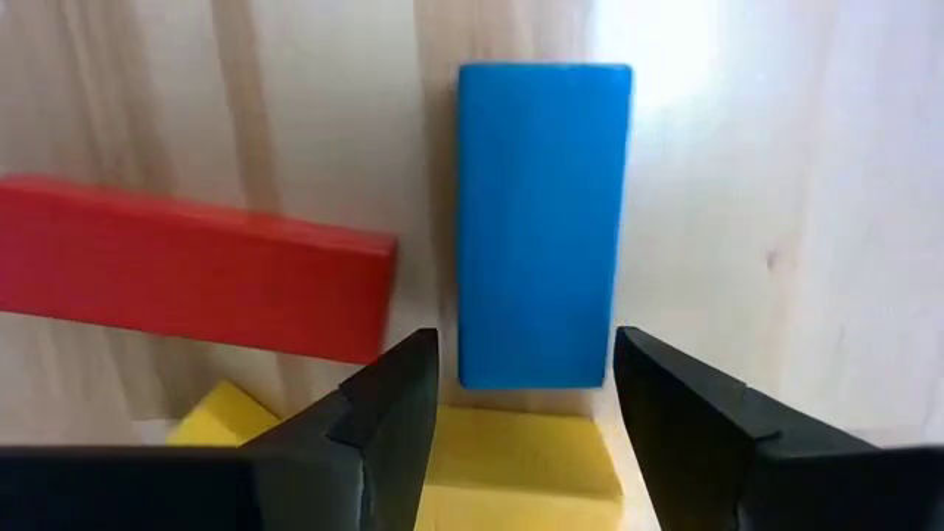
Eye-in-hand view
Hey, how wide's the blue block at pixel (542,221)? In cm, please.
Looks like 2.9cm.
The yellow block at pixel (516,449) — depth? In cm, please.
11.6cm or so.
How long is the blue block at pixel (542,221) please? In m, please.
It measures roughly 0.060m.
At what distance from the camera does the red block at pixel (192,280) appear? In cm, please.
Somewhere near 10.4cm.
